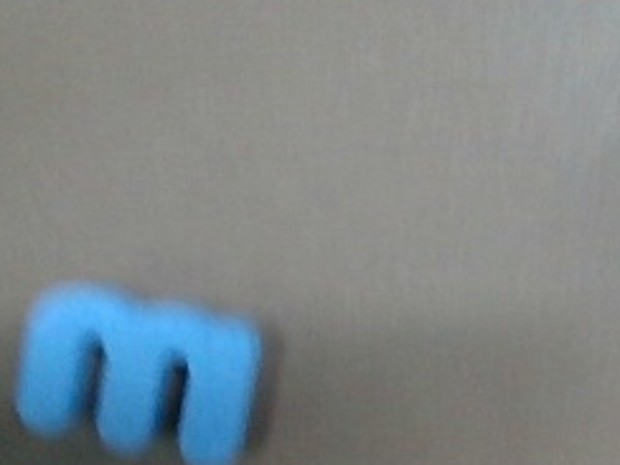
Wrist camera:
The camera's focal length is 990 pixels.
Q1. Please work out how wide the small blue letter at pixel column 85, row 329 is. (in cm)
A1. Around 2.5 cm.

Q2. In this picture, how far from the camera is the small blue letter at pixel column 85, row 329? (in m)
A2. Around 0.160 m.

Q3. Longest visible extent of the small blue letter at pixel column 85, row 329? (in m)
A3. Around 0.039 m.

